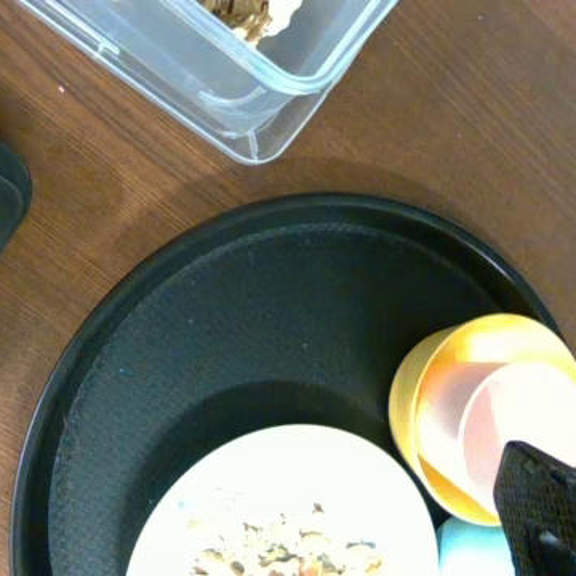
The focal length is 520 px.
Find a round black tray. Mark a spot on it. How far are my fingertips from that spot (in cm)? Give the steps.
Where the fingertips would meet: at (244, 473), depth ≈ 9.5 cm
Round black tray: at (253, 333), depth ≈ 30.8 cm
Ahead = object depth - fingertip depth = 30.8 - 9.5 = 21.3 cm
Right of the fingertips ≈ 0.4 cm
Down from the fingertips ≈ -0.8 cm
Total distance = √(ahead² + right² + down²) = √(21.3² + 0.4² + (-0.8)²) = 21.3 cm
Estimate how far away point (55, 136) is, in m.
0.285
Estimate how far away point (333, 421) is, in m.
0.320
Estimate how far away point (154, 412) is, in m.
0.292
